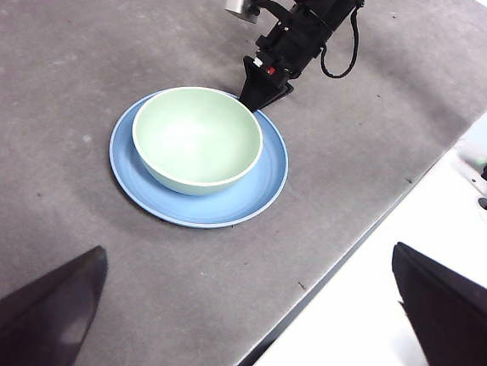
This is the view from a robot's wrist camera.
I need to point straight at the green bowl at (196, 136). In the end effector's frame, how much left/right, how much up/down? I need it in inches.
2.6 inches left, 2.5 inches down
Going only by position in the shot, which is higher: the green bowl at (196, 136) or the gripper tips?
the green bowl at (196, 136)
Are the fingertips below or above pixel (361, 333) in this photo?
above
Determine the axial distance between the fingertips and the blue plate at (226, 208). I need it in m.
approx. 0.269 meters
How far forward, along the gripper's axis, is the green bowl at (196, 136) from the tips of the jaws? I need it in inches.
approx. 13.4 inches
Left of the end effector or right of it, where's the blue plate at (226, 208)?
left
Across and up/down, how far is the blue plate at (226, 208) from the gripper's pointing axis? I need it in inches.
1.1 inches left, 4.8 inches down
